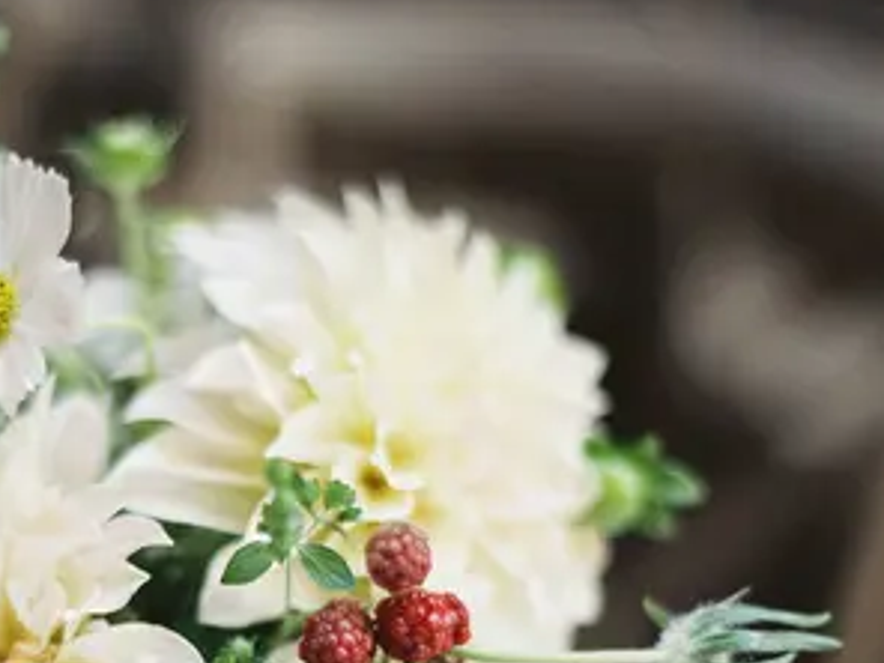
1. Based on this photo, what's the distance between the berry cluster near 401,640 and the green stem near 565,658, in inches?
About 1.8 inches
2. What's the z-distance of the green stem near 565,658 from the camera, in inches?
About 27.0 inches
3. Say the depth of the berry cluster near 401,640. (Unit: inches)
About 25.9 inches
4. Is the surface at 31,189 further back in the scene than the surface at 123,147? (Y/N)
N
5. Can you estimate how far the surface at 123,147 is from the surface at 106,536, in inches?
About 7.5 inches
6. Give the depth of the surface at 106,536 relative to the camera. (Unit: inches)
About 26.5 inches
